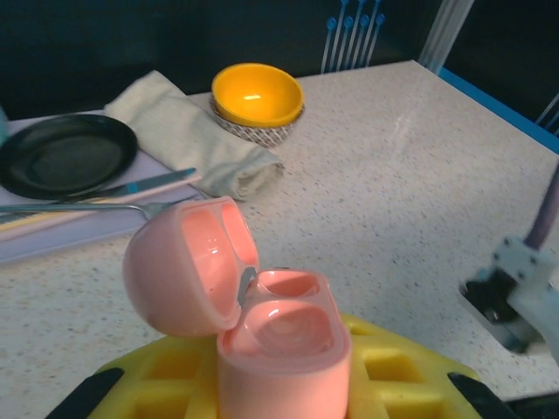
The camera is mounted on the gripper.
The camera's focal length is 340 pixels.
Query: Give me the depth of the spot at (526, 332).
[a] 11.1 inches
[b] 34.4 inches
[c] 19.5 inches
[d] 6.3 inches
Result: d
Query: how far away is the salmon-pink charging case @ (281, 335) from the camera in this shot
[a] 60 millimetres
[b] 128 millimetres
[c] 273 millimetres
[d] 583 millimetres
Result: a
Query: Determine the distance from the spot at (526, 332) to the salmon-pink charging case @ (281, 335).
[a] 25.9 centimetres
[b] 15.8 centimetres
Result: b
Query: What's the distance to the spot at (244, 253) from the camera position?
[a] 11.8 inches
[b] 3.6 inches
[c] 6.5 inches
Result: b
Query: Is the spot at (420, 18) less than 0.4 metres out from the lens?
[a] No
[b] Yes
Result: a
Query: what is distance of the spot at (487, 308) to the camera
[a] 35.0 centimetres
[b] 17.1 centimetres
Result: b
